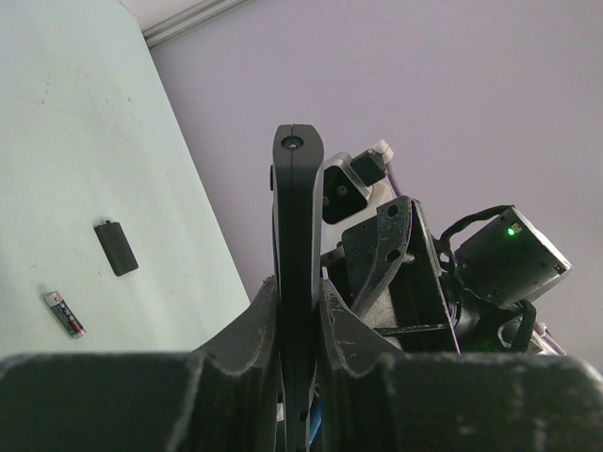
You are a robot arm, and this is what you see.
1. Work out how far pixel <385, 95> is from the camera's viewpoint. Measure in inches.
approx. 29.0 in
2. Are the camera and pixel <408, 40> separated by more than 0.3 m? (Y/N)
Y
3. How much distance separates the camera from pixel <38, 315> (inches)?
approx. 10.7 in
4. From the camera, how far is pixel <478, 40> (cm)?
approx. 71.0 cm
